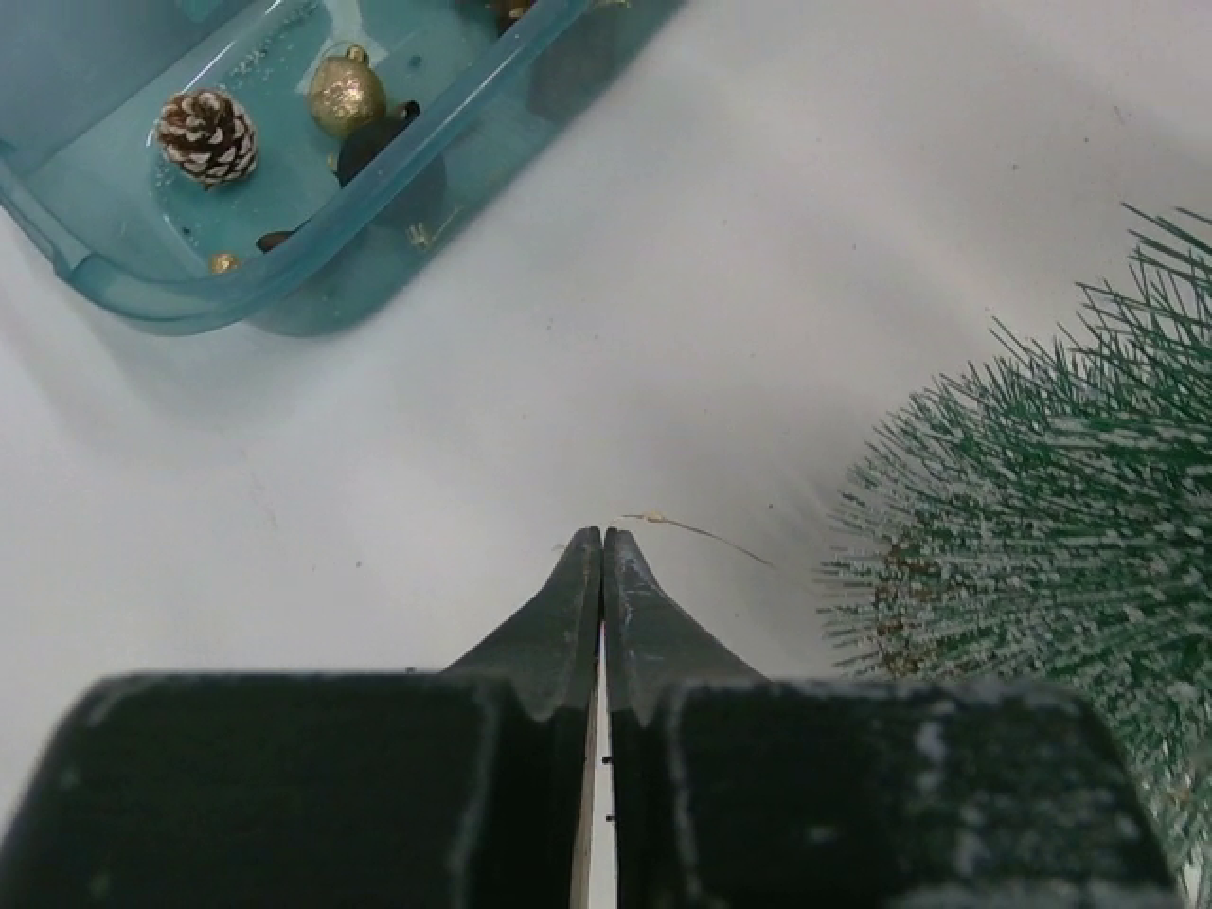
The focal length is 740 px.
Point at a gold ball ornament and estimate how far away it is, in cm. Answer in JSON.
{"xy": [347, 95], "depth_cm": 35.3}
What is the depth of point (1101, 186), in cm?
30.4
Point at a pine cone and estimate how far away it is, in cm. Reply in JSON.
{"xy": [203, 131], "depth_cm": 35.0}
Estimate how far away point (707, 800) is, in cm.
3.1
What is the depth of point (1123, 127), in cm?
31.0
